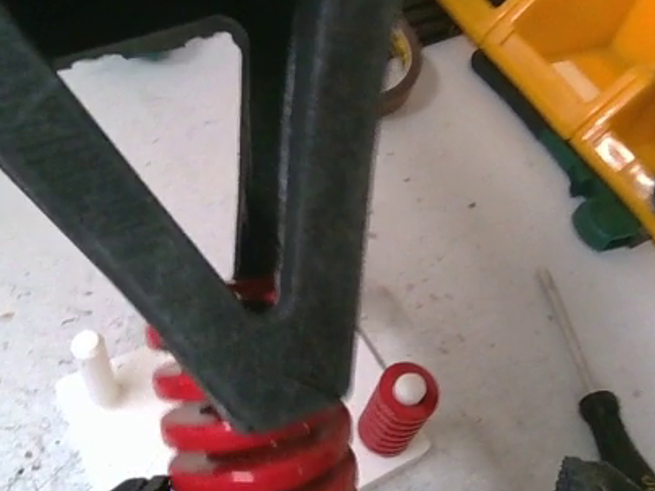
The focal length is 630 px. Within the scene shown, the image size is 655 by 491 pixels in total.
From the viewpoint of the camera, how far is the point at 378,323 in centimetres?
38.3

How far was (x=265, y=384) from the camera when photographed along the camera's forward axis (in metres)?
0.076

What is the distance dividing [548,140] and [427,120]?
98mm

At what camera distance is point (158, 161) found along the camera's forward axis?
0.436 meters

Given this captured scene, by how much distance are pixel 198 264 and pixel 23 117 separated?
0.072ft

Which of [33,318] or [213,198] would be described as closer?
[33,318]

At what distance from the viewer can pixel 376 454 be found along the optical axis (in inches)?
12.72

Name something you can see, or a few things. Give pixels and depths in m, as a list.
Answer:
- small red spring (396, 407): 0.286 m
- bare white peg (86, 354): 0.269 m

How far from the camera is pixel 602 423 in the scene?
13.72 inches

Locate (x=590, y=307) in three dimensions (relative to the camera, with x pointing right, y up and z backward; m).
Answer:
(0.180, -0.042, -0.421)

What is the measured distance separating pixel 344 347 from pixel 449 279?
345 mm

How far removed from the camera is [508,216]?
1.507ft

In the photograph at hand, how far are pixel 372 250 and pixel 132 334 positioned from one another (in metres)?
0.161

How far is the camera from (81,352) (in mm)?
269

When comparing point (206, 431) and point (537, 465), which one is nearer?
point (206, 431)

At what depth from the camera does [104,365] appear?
0.932 ft

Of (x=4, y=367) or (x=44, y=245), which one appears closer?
(x=4, y=367)

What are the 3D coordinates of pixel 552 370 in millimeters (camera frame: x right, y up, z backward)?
(141, -78, -386)
